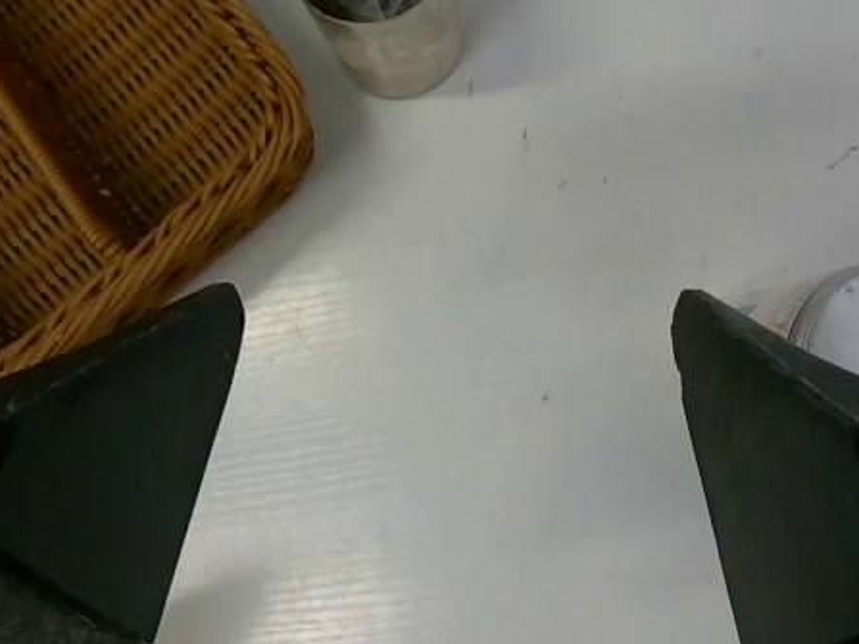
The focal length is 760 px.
how much distance between gripper fingers and the basket located at column 77, row 120
[cm] Just the number.
30.1
